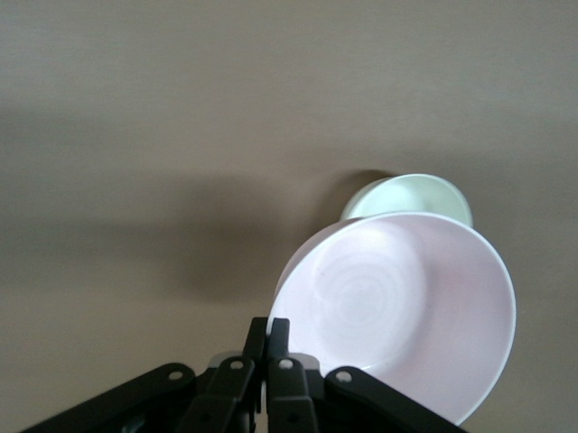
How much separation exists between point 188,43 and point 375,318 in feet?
0.790

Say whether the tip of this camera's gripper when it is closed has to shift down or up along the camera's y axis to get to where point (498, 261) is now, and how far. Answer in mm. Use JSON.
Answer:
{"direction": "up", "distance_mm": 43}

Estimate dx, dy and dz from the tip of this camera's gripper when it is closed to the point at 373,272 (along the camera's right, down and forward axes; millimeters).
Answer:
(56, -33, 31)

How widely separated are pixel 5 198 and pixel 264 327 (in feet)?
0.853

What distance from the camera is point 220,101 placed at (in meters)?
0.282

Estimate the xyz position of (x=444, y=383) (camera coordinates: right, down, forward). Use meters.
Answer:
(0.079, 0.085, 0.180)

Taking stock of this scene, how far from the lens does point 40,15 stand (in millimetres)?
249

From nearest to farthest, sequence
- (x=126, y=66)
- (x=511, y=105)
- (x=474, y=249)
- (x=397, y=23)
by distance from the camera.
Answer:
(x=474, y=249) < (x=126, y=66) < (x=397, y=23) < (x=511, y=105)

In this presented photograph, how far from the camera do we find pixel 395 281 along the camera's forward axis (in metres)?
0.197

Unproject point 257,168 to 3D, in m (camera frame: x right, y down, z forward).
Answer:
(-0.029, -0.045, 0.301)

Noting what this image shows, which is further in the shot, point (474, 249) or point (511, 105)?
point (511, 105)

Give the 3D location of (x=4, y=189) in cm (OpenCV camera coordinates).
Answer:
(-22.9, -2.4, 27.7)

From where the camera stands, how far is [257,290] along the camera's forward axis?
330mm

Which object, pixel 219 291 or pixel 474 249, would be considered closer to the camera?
pixel 474 249

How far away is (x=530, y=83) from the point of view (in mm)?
317

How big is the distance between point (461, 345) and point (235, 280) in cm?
20.0

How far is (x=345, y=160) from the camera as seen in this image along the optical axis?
0.310 m

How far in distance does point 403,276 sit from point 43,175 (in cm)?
28.2

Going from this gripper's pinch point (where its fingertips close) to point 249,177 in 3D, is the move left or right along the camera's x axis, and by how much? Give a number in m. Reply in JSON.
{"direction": "left", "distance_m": 0.026}

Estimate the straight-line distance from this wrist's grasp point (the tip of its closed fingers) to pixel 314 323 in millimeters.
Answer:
42

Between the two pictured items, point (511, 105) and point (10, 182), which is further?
point (511, 105)

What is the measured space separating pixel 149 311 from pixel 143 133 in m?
0.159

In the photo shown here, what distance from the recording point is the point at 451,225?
163 millimetres

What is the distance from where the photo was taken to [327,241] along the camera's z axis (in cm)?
15.4

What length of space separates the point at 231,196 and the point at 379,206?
0.129 m

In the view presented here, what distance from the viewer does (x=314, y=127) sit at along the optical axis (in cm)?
29.9

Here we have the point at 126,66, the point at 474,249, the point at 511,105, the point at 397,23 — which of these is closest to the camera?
the point at 474,249
